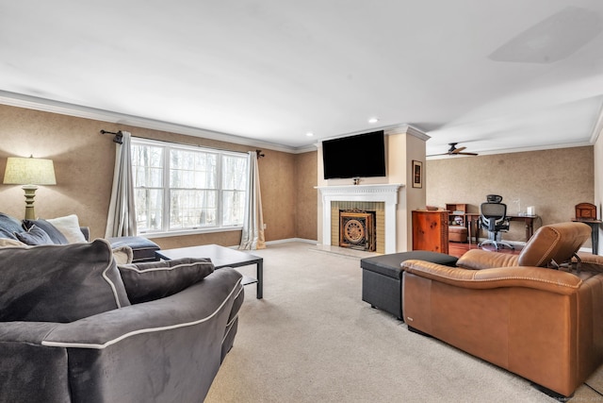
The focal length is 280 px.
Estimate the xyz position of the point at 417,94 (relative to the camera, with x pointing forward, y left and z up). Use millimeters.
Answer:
(3365, -1388, 1270)

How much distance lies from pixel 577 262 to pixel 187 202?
5081 mm

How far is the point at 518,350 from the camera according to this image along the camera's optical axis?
1577 millimetres

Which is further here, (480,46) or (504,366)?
(480,46)

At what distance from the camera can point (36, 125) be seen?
3613 millimetres

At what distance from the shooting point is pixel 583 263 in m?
1.81

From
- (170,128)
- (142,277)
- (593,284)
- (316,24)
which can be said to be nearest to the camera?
(142,277)

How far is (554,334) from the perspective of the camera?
143 centimetres

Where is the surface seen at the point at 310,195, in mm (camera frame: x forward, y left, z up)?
(6637, -211, 133)

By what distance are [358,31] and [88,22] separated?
196cm

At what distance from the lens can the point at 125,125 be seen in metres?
4.38

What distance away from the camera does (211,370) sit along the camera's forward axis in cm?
131

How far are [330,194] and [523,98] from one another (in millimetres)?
3362

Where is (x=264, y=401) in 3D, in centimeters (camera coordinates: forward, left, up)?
(146, 19, -103)

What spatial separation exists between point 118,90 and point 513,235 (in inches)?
332

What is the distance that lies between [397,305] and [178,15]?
272 cm

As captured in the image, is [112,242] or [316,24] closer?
[316,24]

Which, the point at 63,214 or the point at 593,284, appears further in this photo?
the point at 63,214

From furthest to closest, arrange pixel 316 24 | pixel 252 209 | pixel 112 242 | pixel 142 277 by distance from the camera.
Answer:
pixel 252 209
pixel 112 242
pixel 316 24
pixel 142 277

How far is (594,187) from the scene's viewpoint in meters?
5.74

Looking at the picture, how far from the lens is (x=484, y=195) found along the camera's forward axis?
23.8ft

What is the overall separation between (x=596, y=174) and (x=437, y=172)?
128 inches

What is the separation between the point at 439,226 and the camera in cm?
462
